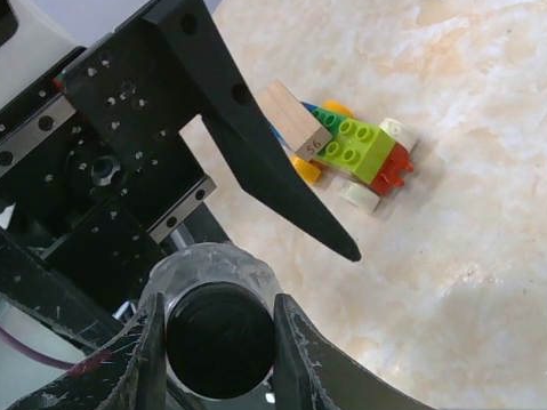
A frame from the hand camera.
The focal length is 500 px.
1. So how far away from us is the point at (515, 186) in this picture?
Its depth is about 29.1 cm.
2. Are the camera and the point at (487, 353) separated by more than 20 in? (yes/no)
no
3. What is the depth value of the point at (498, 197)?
Roughly 29.5 cm.
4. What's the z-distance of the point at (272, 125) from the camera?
It's about 35.1 cm away.
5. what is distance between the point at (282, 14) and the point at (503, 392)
Roughly 41.8 cm.
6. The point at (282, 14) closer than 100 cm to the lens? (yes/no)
yes
